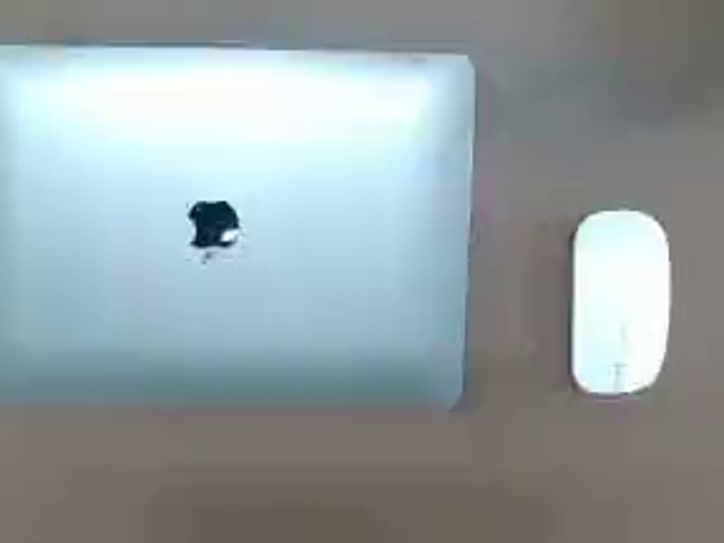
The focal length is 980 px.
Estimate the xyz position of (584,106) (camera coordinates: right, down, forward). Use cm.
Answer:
(13.3, -9.8, 59.9)

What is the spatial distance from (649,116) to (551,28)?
0.261ft

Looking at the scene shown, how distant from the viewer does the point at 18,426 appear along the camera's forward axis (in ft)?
1.936

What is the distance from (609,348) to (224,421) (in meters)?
0.241

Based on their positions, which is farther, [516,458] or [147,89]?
[516,458]

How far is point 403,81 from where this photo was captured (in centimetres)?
58.4

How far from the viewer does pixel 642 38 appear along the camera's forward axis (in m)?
0.599

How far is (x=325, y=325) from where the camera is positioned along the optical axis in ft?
1.944

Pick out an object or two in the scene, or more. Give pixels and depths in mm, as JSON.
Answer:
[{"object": "white mouse", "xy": [619, 300], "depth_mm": 598}, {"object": "MacBook", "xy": [214, 230], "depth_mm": 582}]

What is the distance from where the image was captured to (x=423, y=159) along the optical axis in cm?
58.8

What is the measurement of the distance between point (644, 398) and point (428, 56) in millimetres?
250

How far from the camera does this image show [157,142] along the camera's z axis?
1.890 feet

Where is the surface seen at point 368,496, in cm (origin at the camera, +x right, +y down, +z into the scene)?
(0.4, 14.3, 60.9)

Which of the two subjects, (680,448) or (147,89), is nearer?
(147,89)

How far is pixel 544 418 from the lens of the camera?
2.011ft

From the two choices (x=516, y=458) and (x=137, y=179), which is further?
(x=516, y=458)

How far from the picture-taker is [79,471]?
1.951 feet
